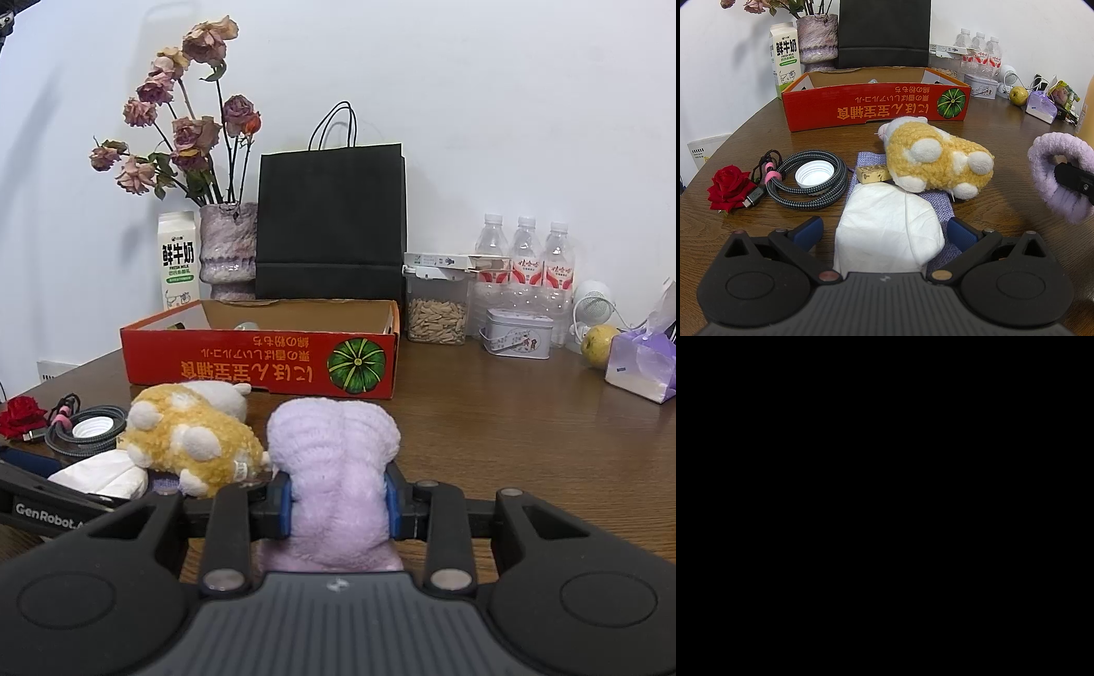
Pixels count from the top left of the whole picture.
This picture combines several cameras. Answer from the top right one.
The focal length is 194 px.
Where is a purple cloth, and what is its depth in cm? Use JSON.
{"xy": [938, 206], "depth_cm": 15.9}
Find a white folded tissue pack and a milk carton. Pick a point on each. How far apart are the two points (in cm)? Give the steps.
White folded tissue pack: at (890, 227), depth ≈ 13.2 cm
Milk carton: at (784, 59), depth ≈ 40.3 cm
Offset in the image plane ≈ 43.9 cm
Depth offset = 40.3 - 13.2 = 27.1 cm
Straight-line distance = √(offset in the image plane² + depth offset²) = √(43.9² + 27.1²) = 51.6 cm
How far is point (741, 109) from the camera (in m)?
0.610
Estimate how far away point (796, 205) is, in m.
0.152
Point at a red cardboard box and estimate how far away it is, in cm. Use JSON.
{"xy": [876, 108], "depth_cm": 30.0}
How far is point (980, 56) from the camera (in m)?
0.515
